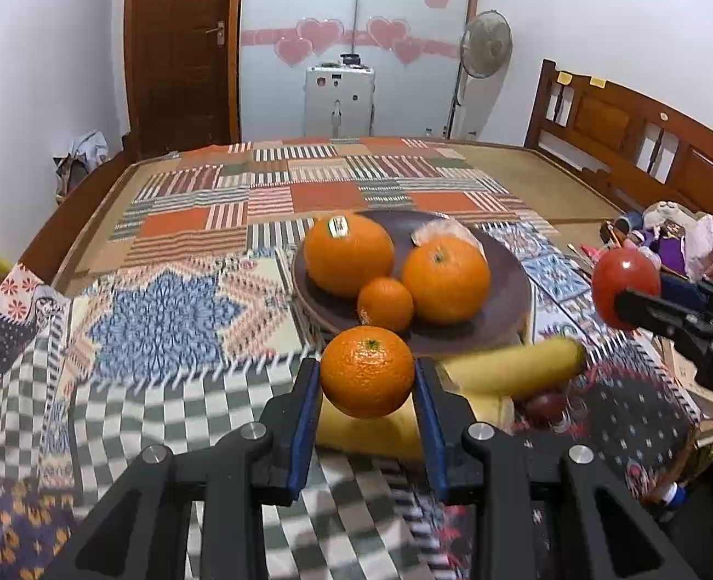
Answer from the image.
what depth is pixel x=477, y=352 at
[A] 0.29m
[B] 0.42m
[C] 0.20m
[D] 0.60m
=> [C] 0.20m
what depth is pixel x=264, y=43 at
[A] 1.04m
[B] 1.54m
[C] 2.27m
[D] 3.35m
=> [B] 1.54m
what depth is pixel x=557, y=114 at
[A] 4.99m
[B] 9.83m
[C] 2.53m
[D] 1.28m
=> [D] 1.28m
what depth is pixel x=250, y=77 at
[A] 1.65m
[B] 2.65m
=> [A] 1.65m
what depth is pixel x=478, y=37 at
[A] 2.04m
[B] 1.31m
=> [B] 1.31m
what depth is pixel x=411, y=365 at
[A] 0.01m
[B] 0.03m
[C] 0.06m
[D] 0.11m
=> [D] 0.11m
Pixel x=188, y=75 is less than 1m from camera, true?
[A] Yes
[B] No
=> [B] No
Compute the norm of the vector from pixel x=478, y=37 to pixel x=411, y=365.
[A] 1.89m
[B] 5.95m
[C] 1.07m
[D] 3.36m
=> [A] 1.89m
